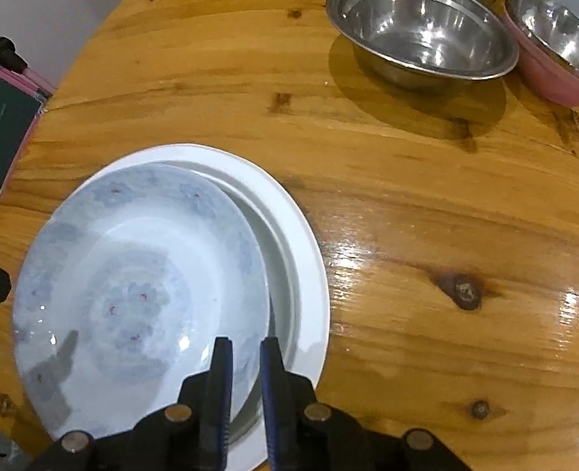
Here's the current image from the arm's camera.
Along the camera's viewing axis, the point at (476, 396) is 0.155 m out.
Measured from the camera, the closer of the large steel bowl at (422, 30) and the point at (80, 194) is the point at (80, 194).
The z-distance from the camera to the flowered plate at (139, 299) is 0.185 m.
